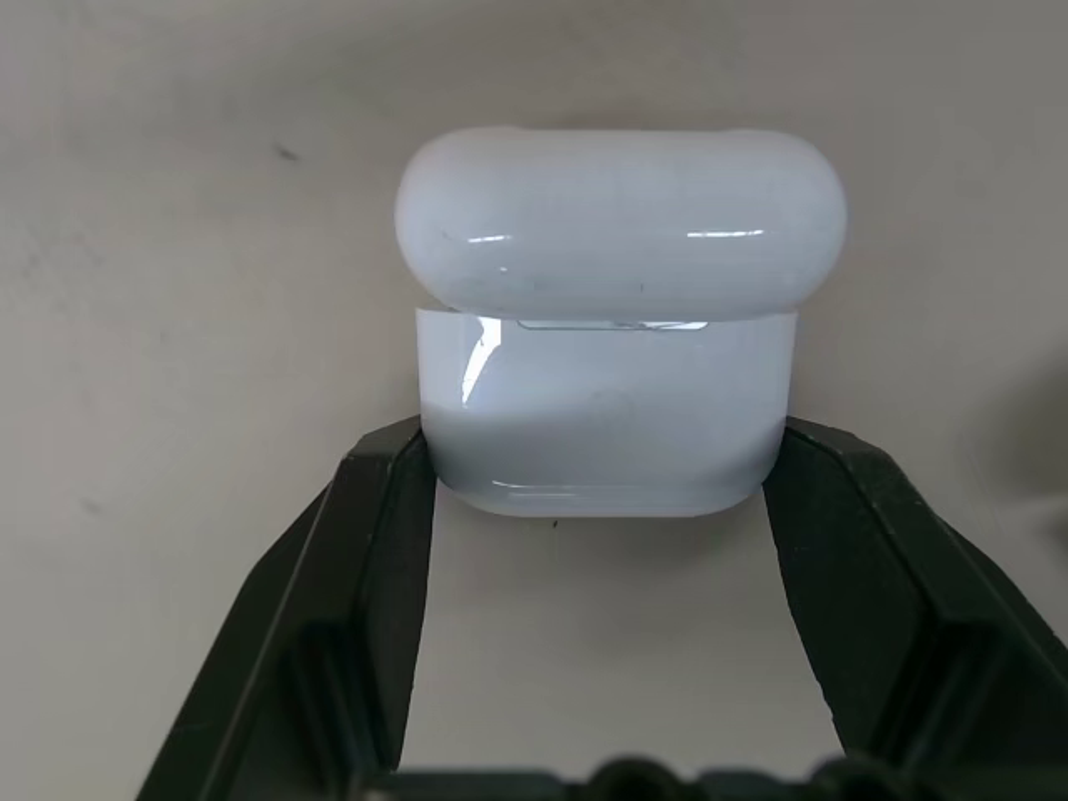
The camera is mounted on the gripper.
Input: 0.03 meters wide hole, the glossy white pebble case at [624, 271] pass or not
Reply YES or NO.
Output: NO
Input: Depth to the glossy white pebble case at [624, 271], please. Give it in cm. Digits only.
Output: 7.0
